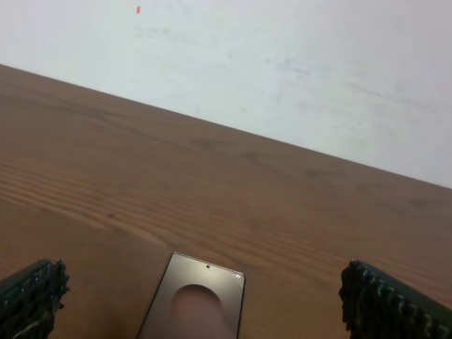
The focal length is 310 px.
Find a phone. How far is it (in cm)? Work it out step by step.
Location: (194, 312)
Edge pixels: (154, 295), (241, 307)
Apparent span = √((241 - 154)² + (307 - 295)²) = 88 px
Real span ≈ 7.6 cm
Distance = focal length × real span / apparent span = 310 × 7.6 / 88 = 26.8 cm
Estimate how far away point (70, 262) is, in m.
0.273
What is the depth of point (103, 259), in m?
0.284
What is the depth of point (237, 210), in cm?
39.6
